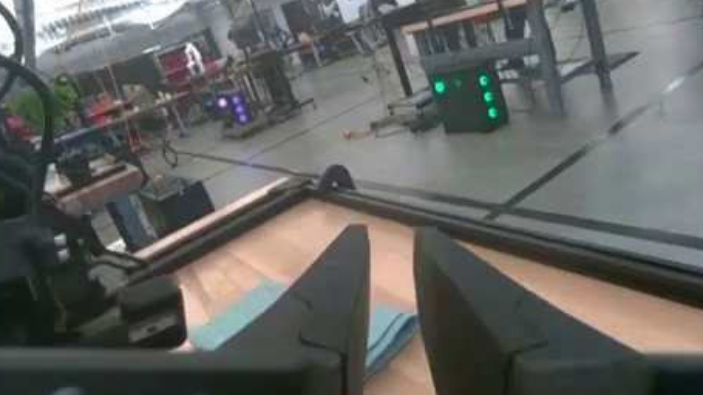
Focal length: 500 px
The estimated depth of point column 224, row 320 from the camera is 0.52 metres.
Along the camera's viewing axis, point column 400, row 313 is 0.41 metres out.
Going straight from point column 543, row 104 to point column 224, row 320 covers 3.53 metres.
Point column 476, row 105 is at a depth of 3.47 metres.
